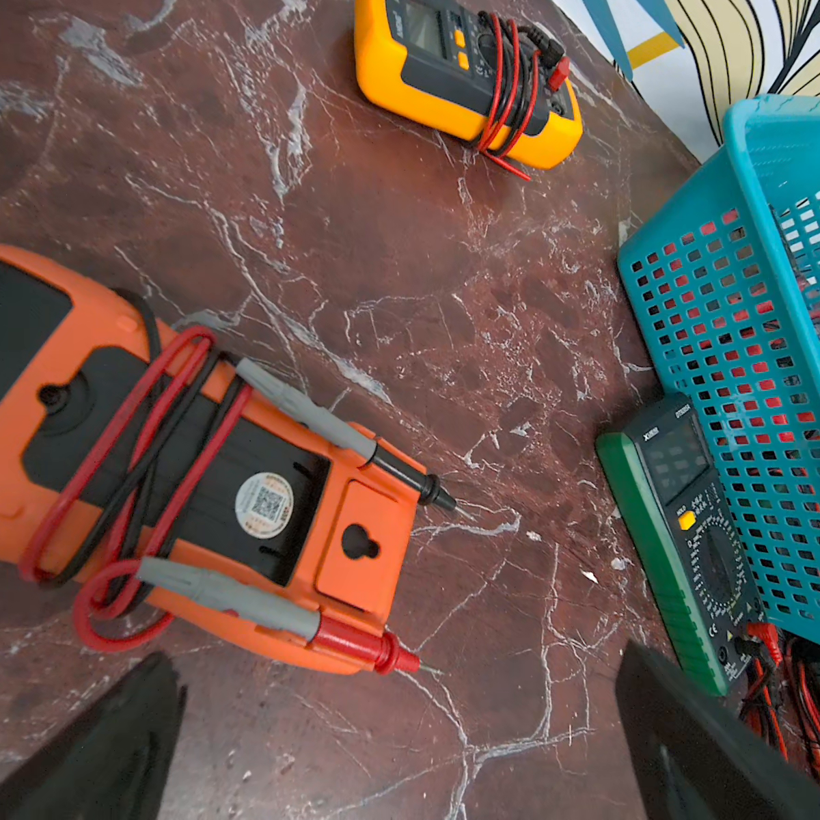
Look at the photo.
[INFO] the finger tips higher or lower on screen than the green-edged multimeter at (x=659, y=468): lower
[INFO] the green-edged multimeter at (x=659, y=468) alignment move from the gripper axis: right: 6 inches, down: 3 inches
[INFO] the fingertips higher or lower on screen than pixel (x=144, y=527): lower
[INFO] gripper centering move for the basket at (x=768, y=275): right: 8 inches, up: 1 inch
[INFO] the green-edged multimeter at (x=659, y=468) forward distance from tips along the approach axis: 7 inches
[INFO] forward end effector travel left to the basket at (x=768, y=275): 8 inches
